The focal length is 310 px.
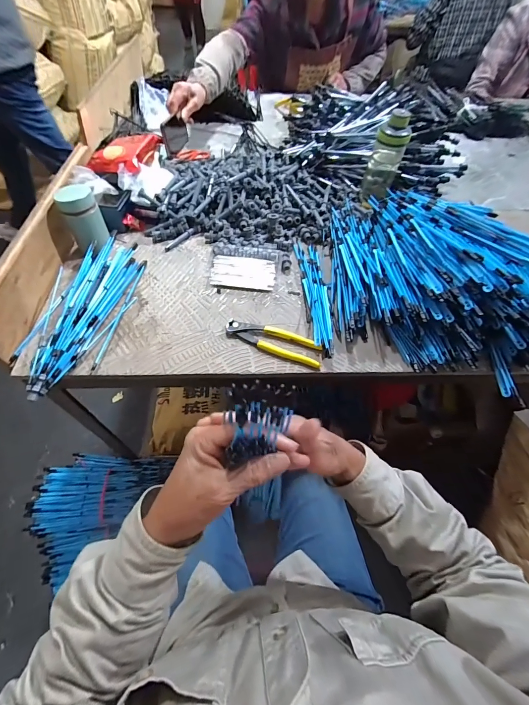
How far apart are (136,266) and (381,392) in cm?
93.2

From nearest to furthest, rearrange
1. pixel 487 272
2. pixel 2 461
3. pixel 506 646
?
pixel 506 646, pixel 487 272, pixel 2 461

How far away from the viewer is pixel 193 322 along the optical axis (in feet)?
1.774

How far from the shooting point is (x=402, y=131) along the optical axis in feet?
2.085

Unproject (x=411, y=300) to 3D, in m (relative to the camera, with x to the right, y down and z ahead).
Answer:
(0.235, -0.085, 0.504)

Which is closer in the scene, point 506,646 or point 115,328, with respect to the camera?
point 506,646

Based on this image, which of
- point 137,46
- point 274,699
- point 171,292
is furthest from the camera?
point 137,46

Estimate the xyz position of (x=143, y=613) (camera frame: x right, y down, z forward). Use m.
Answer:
(-0.096, 0.204, 0.248)

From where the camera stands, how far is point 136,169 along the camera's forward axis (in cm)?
64.1

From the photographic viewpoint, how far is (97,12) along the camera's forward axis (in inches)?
63.62

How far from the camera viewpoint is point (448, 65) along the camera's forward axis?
1417mm

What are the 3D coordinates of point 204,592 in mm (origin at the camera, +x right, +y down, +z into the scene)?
(-91, 358, 474)

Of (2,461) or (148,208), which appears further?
(2,461)

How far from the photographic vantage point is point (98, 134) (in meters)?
0.717

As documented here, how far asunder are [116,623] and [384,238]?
63.6cm

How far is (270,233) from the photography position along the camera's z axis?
26.11 inches

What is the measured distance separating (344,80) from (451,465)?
1.455 m

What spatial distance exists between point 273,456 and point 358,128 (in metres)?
0.830

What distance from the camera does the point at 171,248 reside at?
2.093 feet

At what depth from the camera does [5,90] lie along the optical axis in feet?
3.472

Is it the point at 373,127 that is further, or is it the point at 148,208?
the point at 373,127

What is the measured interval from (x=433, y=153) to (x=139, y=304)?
2.537 feet

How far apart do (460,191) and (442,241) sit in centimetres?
41.7
